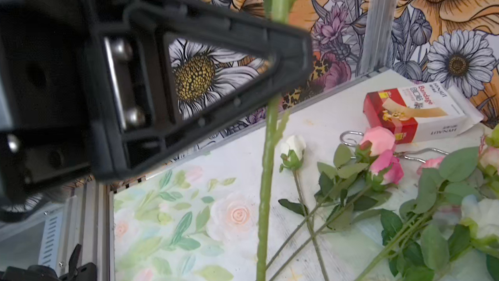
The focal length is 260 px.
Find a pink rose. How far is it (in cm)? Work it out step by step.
Location: (382, 140)
Edge pixels: (361, 140), (394, 140)
Apparent size = 394 − 361 = 33 px
Real size ≈ 5.3 cm
Depth = focal length × real size / apparent size = 260 × 5.3 / 33 = 41.8 cm
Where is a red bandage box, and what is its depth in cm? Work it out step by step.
Location: (423, 112)
Edge pixels: (418, 84), (426, 140)
Apparent size = √((426 − 418)² + (140 − 84)²) = 57 px
Real size ≈ 10.5 cm
Depth = focal length × real size / apparent size = 260 × 10.5 / 57 = 47.9 cm
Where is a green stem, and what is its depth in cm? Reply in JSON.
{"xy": [309, 221], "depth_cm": 42.7}
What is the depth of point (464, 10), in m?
0.444
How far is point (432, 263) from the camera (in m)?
0.327
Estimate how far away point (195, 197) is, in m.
0.500
